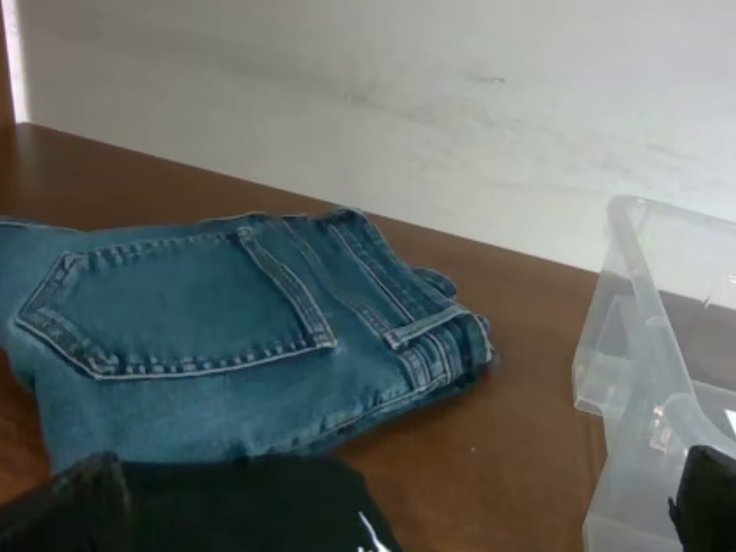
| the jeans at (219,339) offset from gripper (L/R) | Left 10 centimetres |
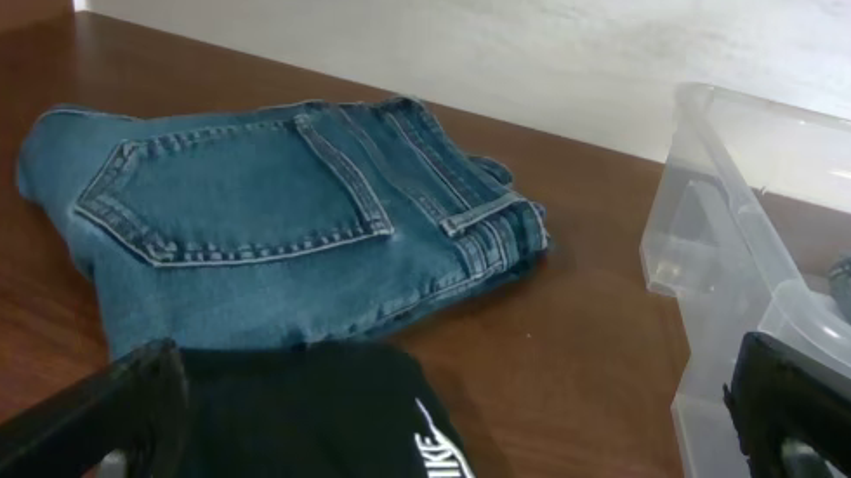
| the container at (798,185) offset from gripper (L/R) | Right 25 centimetres |
